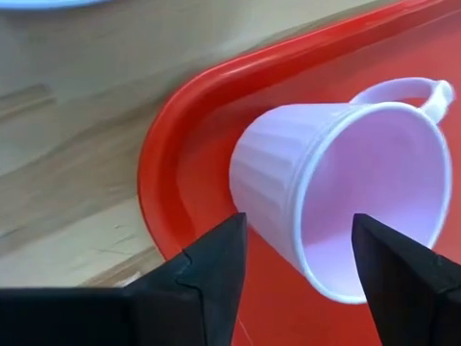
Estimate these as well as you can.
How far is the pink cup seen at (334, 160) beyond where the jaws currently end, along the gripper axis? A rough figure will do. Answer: 8 centimeters in the pointing direction.
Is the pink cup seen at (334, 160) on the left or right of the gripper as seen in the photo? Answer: It's right for the pink cup seen at (334, 160).
